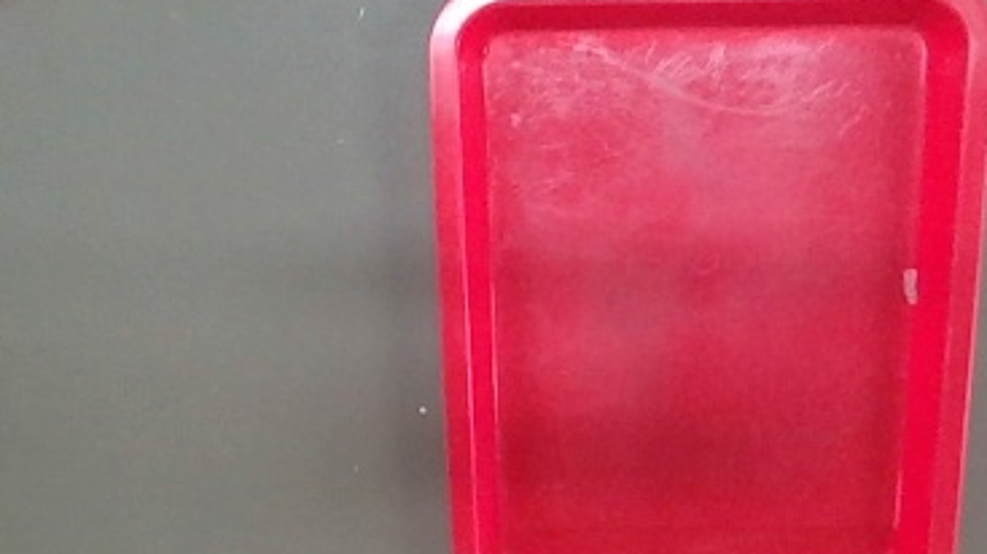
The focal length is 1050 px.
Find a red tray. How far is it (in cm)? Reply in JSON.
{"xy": [714, 178], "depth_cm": 52.5}
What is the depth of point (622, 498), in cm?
57.0
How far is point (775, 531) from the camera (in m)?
0.573
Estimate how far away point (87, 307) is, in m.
0.551
